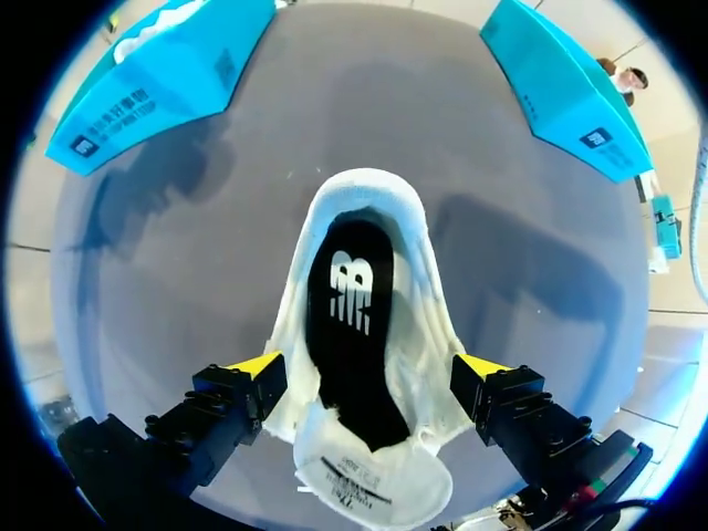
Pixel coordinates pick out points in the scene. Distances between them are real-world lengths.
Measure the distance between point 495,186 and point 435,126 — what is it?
93 mm

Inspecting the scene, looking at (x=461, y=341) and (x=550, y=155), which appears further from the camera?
(x=550, y=155)

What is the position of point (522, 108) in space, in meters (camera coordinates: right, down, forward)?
(0.238, -0.253, 0.234)

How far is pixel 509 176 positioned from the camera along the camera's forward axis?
0.222 metres

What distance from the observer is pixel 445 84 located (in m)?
0.217

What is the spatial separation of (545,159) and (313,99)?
319 mm

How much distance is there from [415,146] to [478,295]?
0.531 feet

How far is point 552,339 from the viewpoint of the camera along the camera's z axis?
0.746 ft

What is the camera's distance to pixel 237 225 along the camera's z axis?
0.601 feet

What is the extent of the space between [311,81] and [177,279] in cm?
25.9

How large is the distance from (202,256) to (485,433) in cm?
24.3

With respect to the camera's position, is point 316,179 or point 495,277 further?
point 495,277

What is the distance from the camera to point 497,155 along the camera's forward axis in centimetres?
22.1

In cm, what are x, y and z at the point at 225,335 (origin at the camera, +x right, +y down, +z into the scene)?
(-13.2, 5.8, 17.9)

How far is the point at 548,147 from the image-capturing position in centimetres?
23.8

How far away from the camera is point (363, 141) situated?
20.0cm

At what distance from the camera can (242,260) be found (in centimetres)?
18.3

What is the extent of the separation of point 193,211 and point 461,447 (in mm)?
397

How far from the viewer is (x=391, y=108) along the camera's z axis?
0.206m

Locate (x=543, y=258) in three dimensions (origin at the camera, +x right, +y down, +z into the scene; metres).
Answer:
(0.213, -0.017, 0.226)

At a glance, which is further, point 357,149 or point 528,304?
point 528,304
